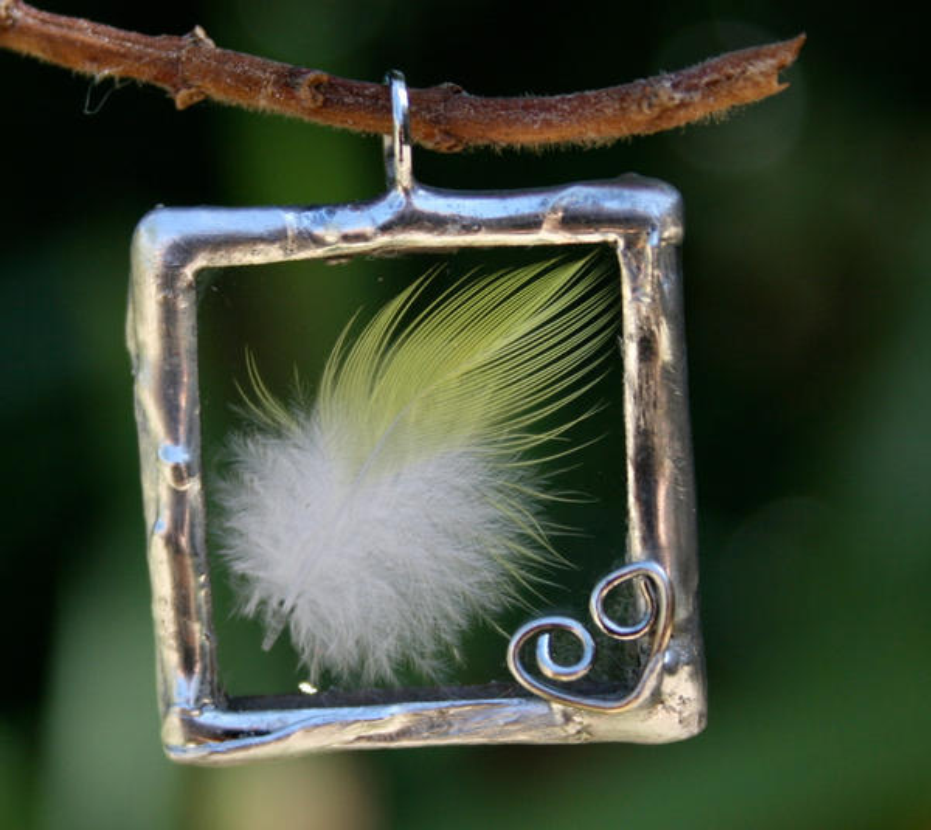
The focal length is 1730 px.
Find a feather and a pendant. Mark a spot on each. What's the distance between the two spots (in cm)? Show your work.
Feather: at (413, 469), depth ~ 9.8 cm
Pendant: at (463, 441), depth ~ 9.8 cm
Offset across the image ~ 0.3 cm
Depth offset = 9.8 - 9.8 = 0.0 cm
Straight-line distance = sqrt(offset across the image**2 + depth offset**2) = sqrt(0.3**2 + 0.0**2) = 0.3 cm
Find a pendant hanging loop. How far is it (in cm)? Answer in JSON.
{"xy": [399, 137], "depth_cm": 9.2}
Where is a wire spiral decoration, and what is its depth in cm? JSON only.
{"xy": [609, 627], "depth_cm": 9.2}
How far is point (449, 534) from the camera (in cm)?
9.8
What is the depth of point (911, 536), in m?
0.109
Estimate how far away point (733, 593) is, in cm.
11.0
